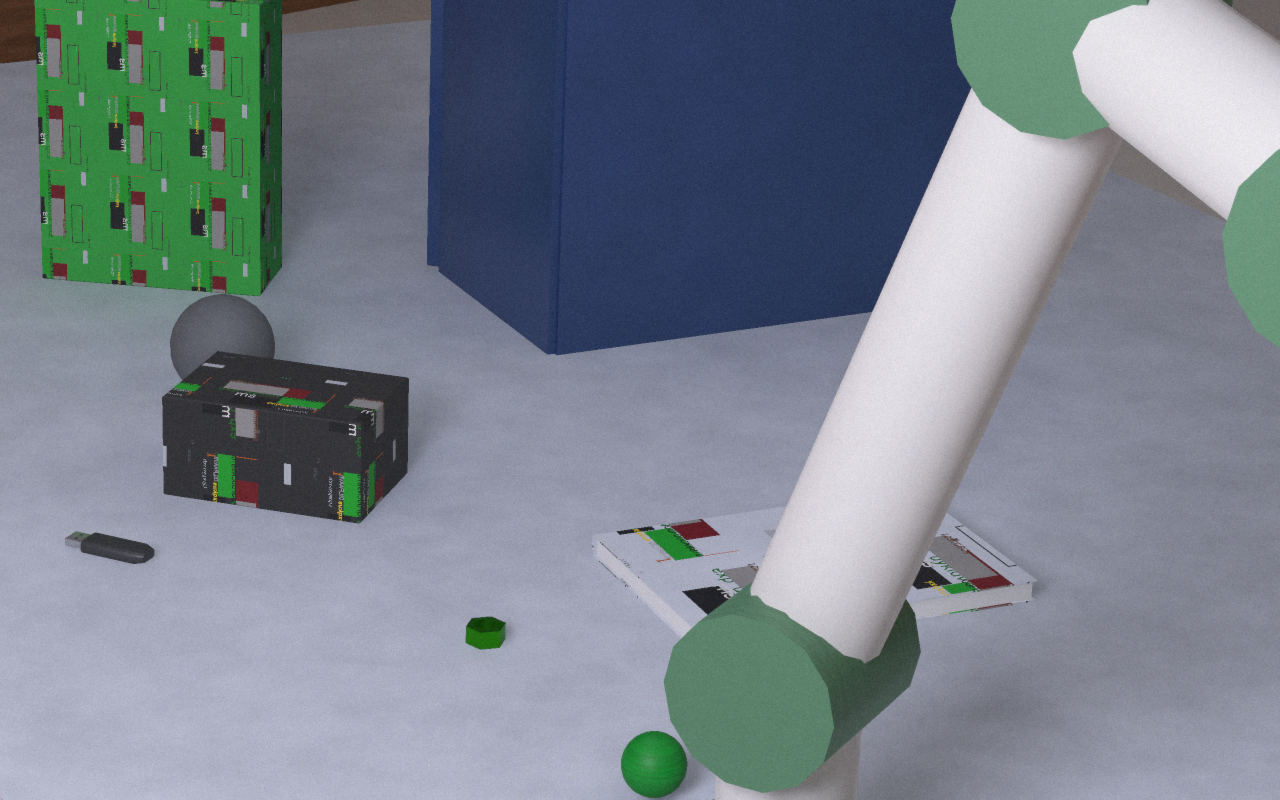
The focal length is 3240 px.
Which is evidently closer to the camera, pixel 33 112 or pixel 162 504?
pixel 162 504

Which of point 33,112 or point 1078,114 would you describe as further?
point 33,112

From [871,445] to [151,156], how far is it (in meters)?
0.991

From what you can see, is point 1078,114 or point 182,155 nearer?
point 1078,114

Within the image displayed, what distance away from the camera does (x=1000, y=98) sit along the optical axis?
126.8 cm

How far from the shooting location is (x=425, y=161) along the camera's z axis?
2.572 metres

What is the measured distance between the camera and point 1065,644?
70.01 inches

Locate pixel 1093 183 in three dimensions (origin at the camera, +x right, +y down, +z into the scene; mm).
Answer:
(183, -87, 1303)

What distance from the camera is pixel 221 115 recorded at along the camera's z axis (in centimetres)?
221.4

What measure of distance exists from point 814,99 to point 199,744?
76.2 cm

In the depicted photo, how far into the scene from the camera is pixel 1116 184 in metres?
2.588

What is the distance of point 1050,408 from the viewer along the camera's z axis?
211.5cm

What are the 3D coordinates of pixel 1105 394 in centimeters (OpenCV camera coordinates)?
(30.8, -0.4, 214.3)

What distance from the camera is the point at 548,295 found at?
84.95 inches

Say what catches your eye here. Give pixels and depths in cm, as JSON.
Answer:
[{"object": "box", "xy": [285, 436], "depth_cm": 188.8}, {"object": "nut", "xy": [485, 632], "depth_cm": 174.0}]

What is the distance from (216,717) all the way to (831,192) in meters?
0.736

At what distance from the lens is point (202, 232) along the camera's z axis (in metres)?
2.246

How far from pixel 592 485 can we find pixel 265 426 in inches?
8.15
